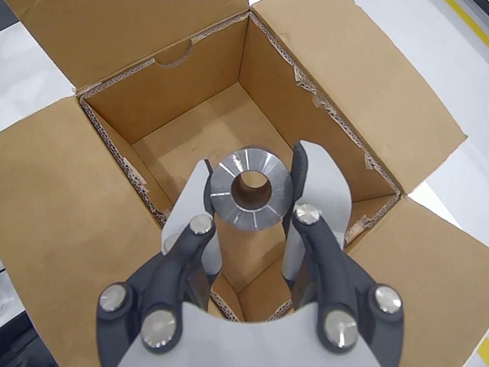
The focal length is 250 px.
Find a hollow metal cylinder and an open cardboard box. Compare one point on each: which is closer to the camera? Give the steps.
Hollow metal cylinder: pixel (222, 188), depth ≈ 11.3 cm
Open cardboard box: pixel (187, 85), depth ≈ 36.0 cm
Compare the depths: 11.3 < 36.0
Closer to the camera: hollow metal cylinder
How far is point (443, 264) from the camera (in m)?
0.229
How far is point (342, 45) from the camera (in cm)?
31.0
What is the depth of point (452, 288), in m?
0.215
